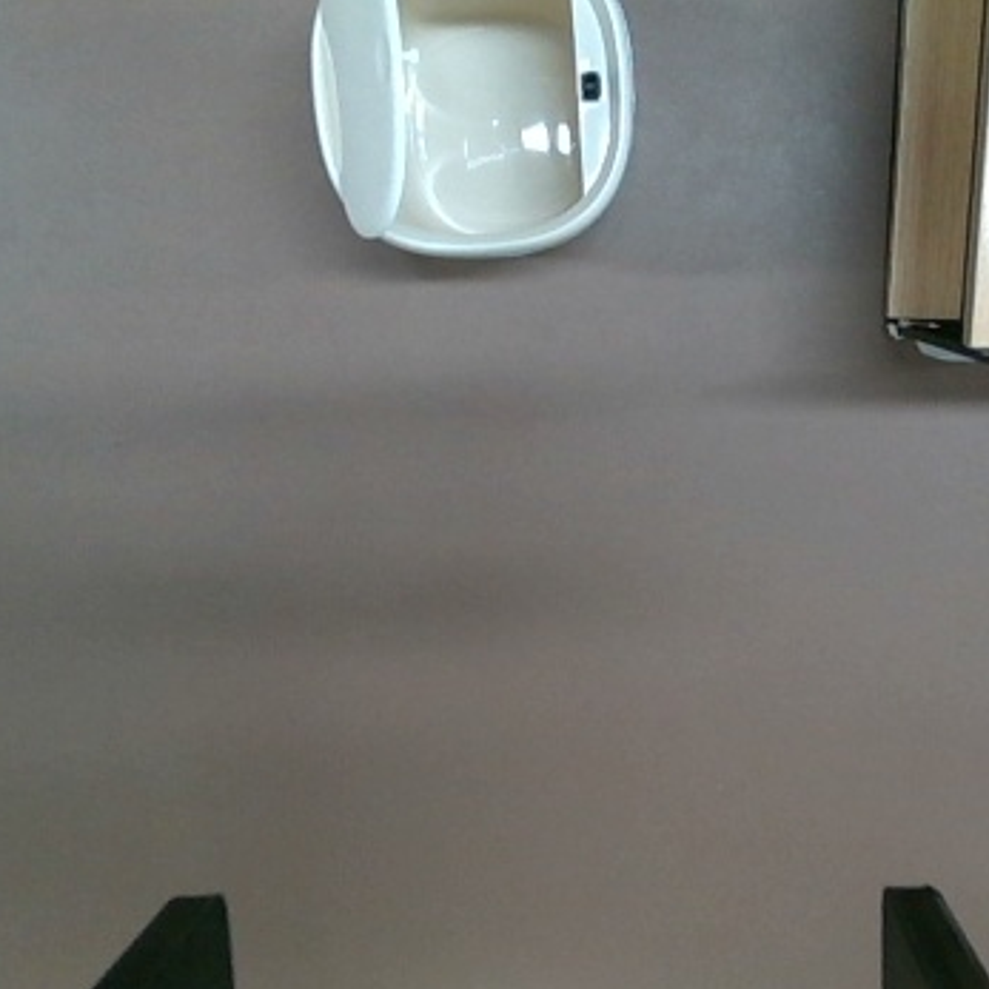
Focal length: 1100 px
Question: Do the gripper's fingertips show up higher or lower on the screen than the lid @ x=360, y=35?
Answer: lower

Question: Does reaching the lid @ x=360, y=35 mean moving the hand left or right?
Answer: left

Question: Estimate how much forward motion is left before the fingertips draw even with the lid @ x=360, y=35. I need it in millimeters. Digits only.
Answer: 297

